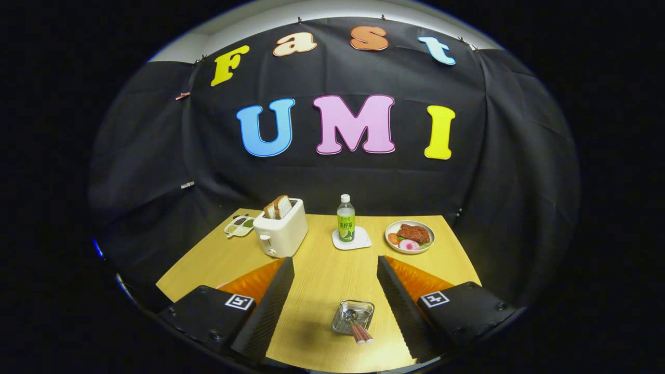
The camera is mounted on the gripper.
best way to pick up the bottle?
Grip the body gently, keep it upright
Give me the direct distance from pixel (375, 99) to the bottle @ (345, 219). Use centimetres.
59 cm
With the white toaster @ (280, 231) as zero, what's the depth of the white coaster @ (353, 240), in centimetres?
11 cm
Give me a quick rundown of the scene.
A two-jaw gripper points at a light wooden table holding a toaster with bread, a green-labelled bottle, a plate of food and a small metallic dish with sticks resting in it. Behind it hangs a black cloth with colourful letters reading "Fast UMI".
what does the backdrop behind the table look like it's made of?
Black fabric
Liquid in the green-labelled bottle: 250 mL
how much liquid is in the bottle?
The bottle holds 250 mL of liquid.
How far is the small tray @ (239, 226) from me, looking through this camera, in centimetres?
77 cm
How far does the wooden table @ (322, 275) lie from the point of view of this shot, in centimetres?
47 cm
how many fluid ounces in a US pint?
16 fluid ounces
